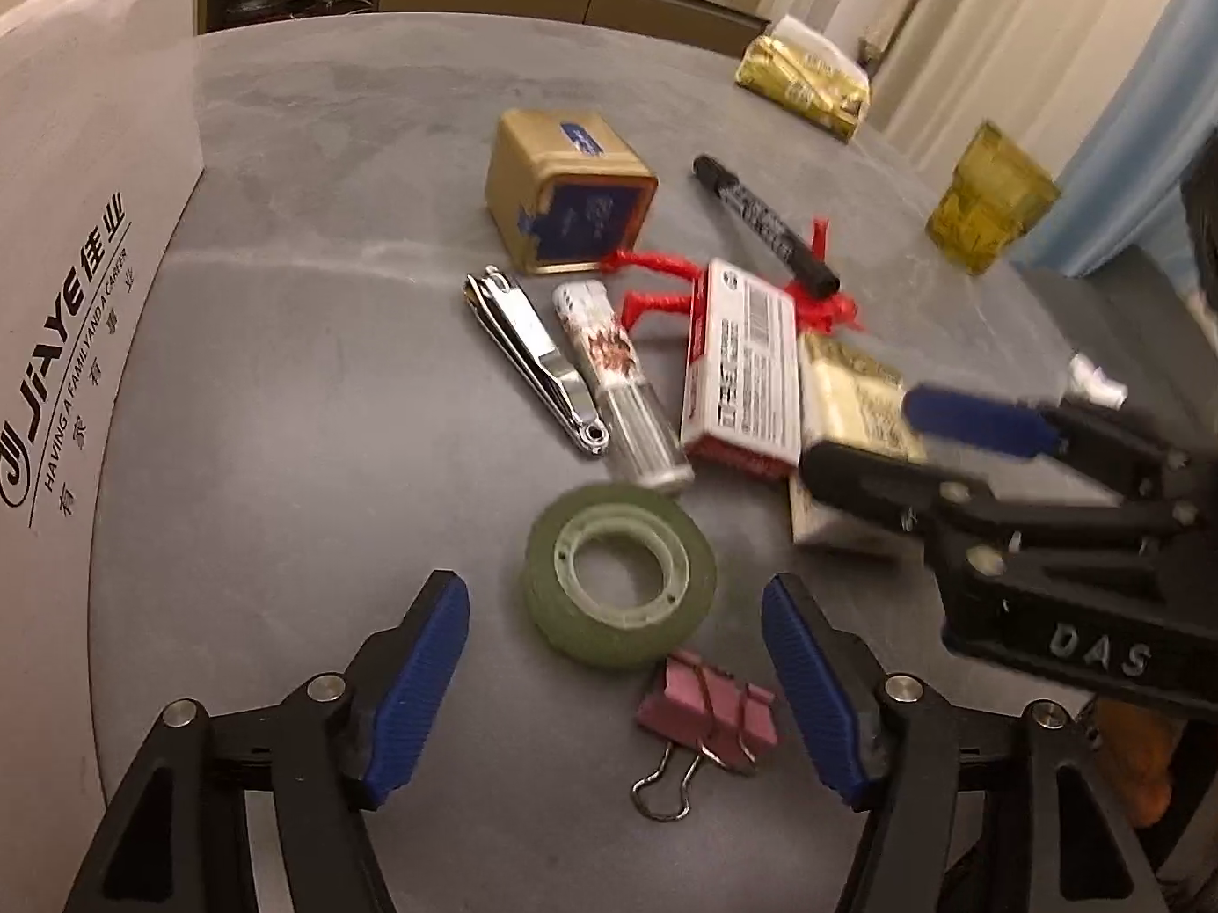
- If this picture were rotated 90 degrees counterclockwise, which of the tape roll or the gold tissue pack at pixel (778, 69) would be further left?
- The gold tissue pack.
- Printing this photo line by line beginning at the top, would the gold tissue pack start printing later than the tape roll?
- No.
